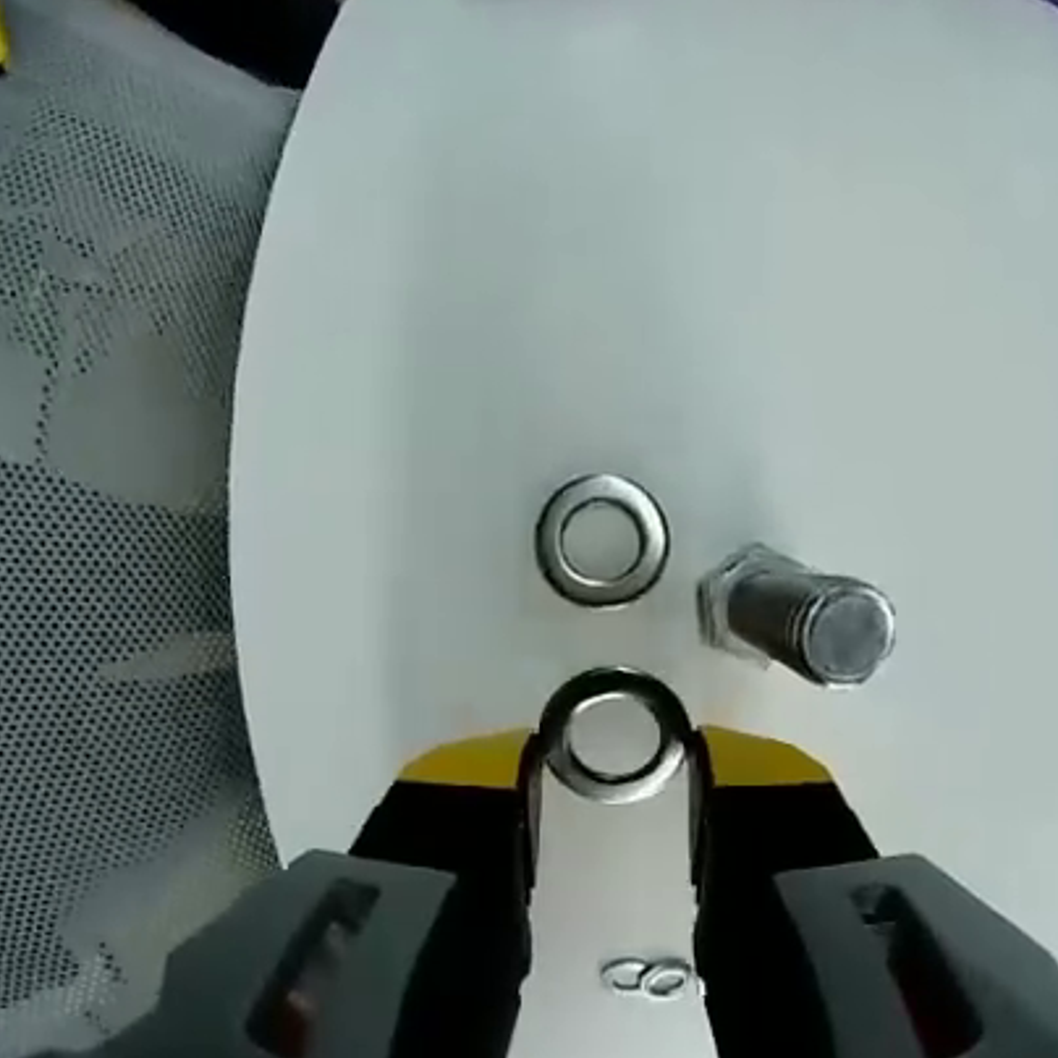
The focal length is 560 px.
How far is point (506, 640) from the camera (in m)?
0.155
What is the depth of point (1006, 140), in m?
0.171
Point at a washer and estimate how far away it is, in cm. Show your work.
Position in the image: (593, 491)
Edge pixels: (535, 540), (669, 540)
Size in the image = 669 - 535 = 134 px
Physical size ~ 3.8 cm
Depth = focal length * physical size / size in the image = 560 * 3.8 / 134 = 15.9 cm
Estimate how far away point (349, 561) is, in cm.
16.0
